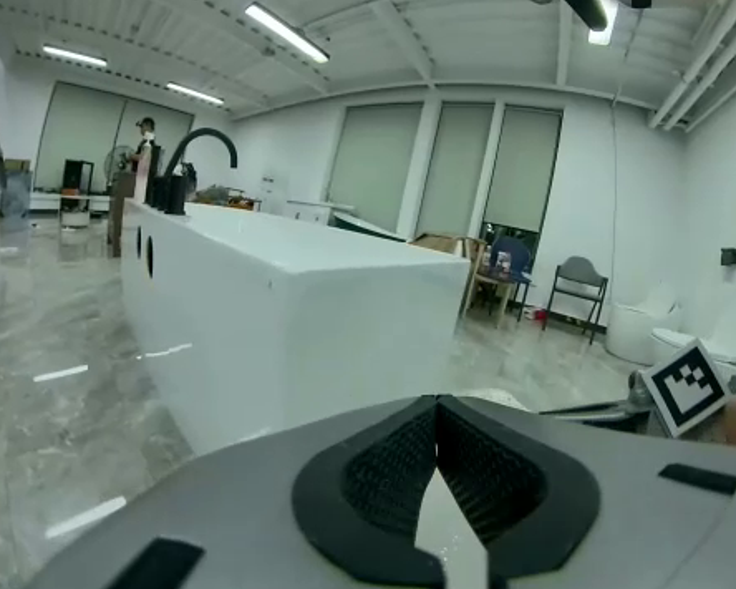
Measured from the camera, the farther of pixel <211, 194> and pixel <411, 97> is pixel <211, 194>.
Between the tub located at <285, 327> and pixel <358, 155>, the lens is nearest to the tub located at <285, 327>.
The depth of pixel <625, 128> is 5.0 feet.
